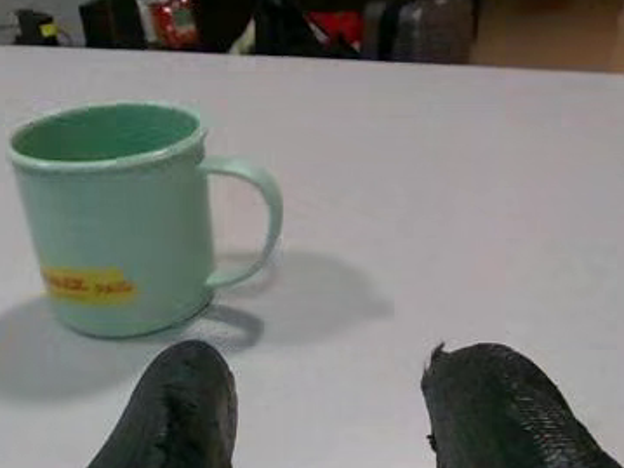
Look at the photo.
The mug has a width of 9 cm.
